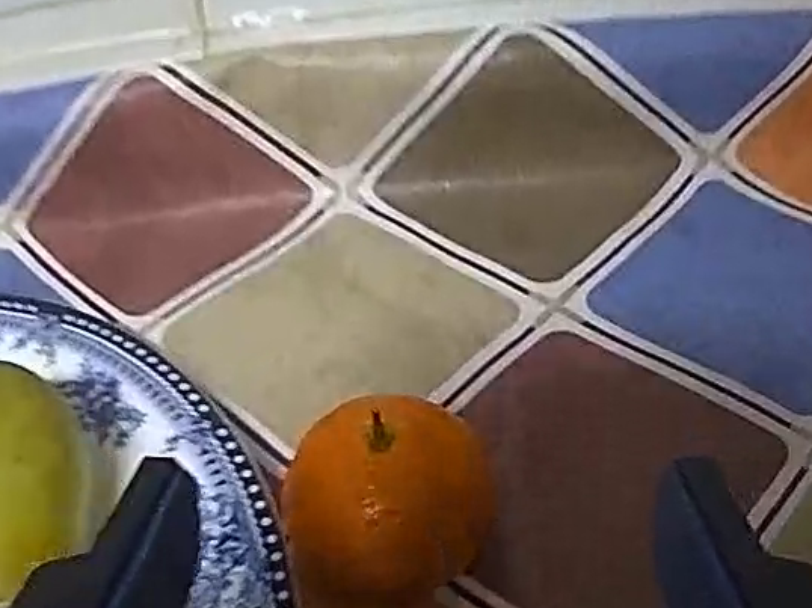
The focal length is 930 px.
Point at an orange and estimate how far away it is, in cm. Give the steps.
Location: (388, 489)
Endpoints: (282, 496), (494, 496)
Size in pixels = 494 - 282 = 212 px
Physical size ≈ 4.0 cm
Depth = focal length * physical size / size in pixels = 930 * 4.0 / 212 = 17.5 cm
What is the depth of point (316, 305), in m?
0.243
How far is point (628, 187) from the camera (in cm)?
26.8
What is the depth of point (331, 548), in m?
0.163
